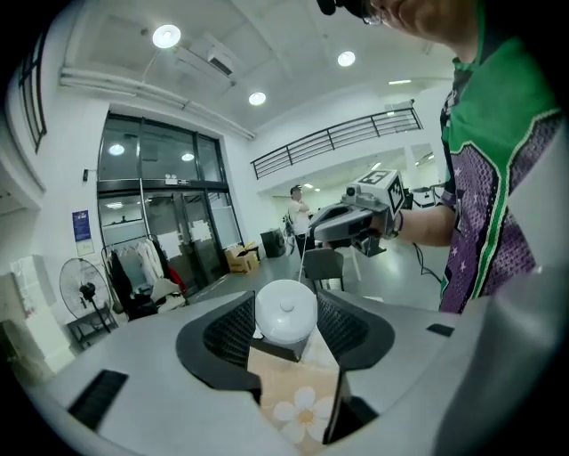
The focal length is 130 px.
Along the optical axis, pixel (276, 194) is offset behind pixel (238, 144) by 2.09m.
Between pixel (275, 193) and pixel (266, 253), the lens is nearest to pixel (266, 253).
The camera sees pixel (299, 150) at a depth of 4.58m.
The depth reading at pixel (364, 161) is 4.26m.
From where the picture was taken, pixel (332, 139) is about 4.05m away.
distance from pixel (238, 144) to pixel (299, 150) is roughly 2.41m
